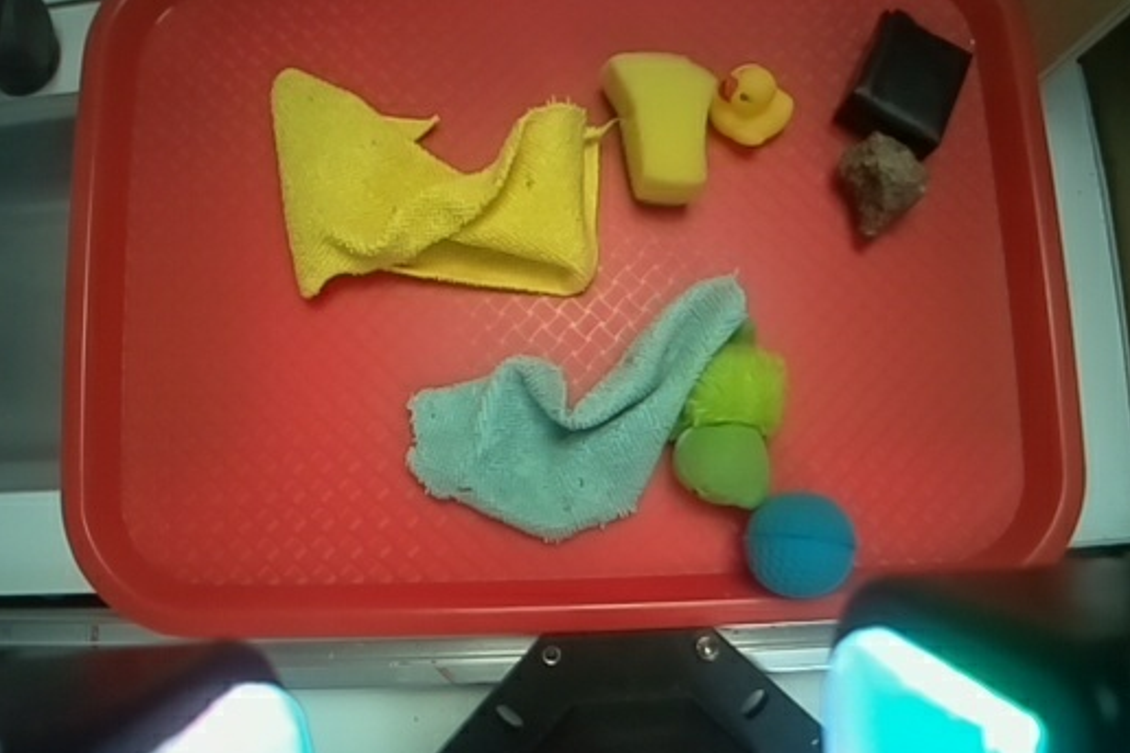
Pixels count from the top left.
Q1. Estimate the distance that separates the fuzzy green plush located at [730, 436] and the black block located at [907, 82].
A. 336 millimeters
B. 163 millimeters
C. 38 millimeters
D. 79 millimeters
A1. B.

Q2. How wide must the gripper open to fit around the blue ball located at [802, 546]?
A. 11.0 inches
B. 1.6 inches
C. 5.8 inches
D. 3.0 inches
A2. B.

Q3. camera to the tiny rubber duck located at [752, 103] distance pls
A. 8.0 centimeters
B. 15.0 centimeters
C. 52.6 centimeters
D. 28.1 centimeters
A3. D.

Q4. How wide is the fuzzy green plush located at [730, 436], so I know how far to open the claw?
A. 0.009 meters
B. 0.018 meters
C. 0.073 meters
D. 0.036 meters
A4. D.

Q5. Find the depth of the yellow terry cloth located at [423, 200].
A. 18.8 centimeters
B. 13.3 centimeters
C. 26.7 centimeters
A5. C.

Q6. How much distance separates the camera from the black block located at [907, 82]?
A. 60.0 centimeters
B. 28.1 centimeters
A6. B.

